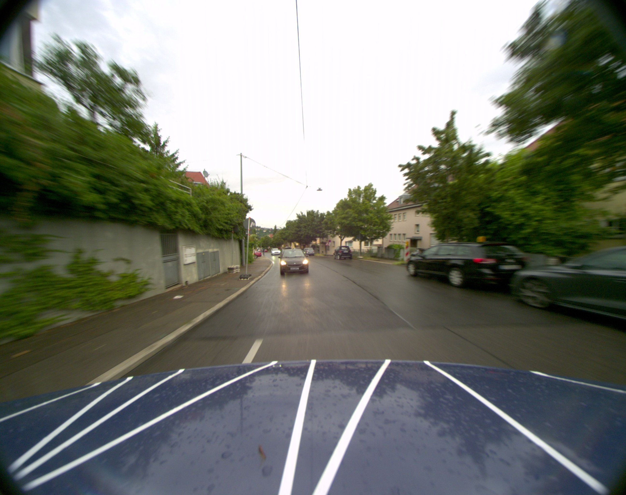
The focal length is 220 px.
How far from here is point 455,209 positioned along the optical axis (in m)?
11.5

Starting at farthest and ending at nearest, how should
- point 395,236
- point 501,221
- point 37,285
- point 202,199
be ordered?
point 395,236 → point 501,221 → point 202,199 → point 37,285

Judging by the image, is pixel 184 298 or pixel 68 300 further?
pixel 184 298

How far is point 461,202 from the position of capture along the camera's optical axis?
12252mm

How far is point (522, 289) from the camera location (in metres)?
5.02

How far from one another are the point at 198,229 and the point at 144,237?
282 cm

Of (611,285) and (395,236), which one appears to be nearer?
(611,285)

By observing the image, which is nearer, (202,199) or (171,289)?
(171,289)

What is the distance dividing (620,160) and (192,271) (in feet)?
48.7

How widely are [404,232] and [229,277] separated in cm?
2629

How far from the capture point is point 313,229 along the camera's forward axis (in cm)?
4536

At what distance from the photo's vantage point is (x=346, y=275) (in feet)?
38.2

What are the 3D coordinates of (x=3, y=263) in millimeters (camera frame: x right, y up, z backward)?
(-4969, -219, -3519)

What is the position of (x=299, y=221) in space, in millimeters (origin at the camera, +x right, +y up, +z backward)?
(-3582, 6789, -52536)

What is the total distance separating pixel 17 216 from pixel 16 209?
497mm

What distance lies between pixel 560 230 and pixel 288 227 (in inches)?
2404

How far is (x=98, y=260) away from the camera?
511cm

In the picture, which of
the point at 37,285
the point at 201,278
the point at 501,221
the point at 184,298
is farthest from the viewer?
the point at 501,221

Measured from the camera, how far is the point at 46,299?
399 cm

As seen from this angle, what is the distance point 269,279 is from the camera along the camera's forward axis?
11.8 metres

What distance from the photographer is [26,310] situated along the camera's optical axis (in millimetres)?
3744

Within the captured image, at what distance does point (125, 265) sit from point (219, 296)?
2.68 m

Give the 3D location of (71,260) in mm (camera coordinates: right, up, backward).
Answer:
(-4975, -225, -4512)
